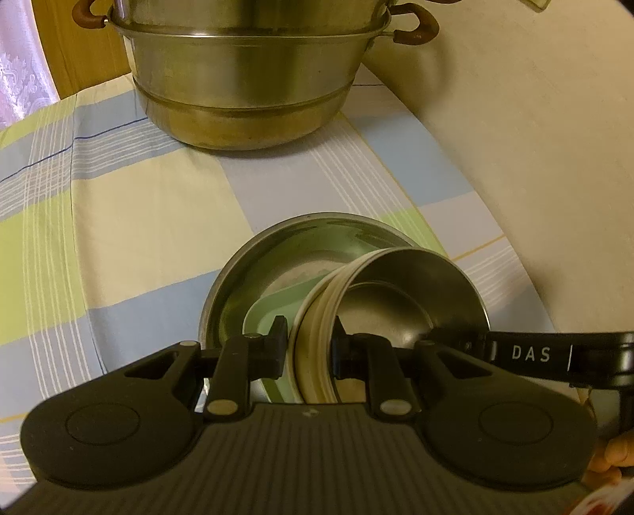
(1) Does the pale green squarish plate lie beyond 16 inches of the camera? Return a boolean.
Solution: False
(2) From the camera, how far is pixel [449, 70] in inches? Leave out the unit.
Solution: 12.6
(3) Range to pixel [209, 80] in inches? Leave out the unit.
Solution: 7.8
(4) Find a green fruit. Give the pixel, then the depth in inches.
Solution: Not found
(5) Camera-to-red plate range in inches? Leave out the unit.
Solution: Not in view
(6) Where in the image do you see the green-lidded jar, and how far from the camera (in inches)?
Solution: Not in this picture
(7) Find a big stacked steel steamer pot and give the pixel.
Solution: [245, 79]
